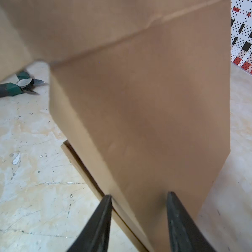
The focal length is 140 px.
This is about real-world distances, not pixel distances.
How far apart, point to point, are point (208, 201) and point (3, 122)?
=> Looks like 344 mm.
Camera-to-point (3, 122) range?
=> Estimated at 260 mm.
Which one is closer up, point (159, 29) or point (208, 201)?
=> That's point (159, 29).
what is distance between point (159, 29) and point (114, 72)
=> Around 37 mm, point to point.
